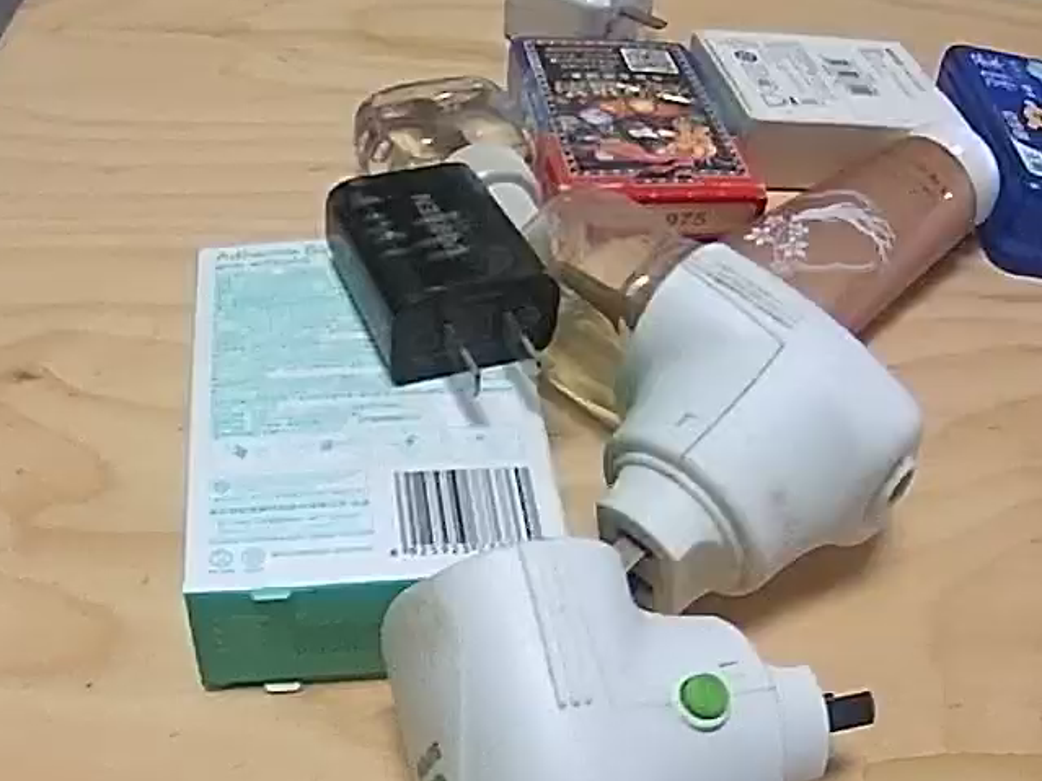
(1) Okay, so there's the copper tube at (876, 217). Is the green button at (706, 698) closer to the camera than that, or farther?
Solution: closer
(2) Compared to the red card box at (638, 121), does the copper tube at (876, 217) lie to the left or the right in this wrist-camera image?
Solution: right
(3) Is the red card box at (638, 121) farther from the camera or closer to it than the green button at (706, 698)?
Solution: farther
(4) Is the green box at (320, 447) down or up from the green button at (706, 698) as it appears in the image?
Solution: up
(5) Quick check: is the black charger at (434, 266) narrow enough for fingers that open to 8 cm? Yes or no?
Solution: yes
